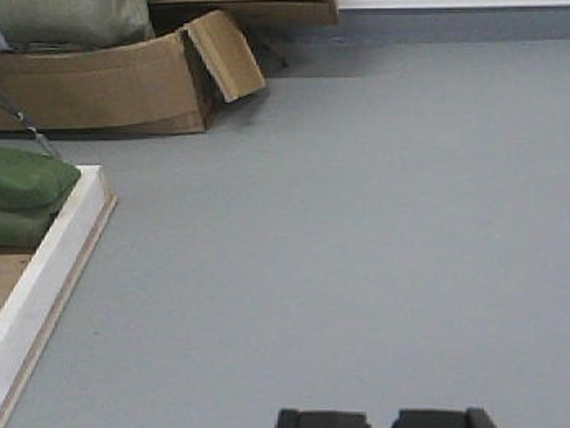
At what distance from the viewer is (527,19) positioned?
2.454 meters

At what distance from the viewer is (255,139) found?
2101 millimetres

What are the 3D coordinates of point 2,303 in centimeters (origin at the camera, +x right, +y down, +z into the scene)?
(-52.7, 17.0, 161.6)

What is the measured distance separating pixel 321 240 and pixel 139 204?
0.446 meters

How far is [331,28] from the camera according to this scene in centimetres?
255.8

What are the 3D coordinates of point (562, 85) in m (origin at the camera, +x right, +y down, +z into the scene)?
(0.768, -0.360, 2.216)

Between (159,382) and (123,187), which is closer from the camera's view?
(159,382)

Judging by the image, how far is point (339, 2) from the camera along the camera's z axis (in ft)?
8.235

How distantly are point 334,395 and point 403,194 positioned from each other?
632mm

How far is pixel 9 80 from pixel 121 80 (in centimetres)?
27.1

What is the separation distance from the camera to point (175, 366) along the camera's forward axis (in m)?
1.439

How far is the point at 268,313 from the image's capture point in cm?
153.1

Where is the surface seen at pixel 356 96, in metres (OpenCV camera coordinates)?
(0.196, -0.324, 2.258)

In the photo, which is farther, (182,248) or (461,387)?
(182,248)

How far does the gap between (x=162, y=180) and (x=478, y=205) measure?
0.738m

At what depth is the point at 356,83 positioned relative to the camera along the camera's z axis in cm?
232.7

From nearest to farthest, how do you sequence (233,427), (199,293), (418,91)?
(233,427)
(199,293)
(418,91)

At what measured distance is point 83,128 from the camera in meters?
2.151

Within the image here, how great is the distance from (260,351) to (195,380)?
4.84 inches

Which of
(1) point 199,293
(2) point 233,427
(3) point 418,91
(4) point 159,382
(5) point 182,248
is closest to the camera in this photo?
(2) point 233,427

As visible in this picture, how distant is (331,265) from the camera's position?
64.43 inches

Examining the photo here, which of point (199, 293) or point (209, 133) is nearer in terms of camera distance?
point (199, 293)

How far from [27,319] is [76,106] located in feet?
2.498
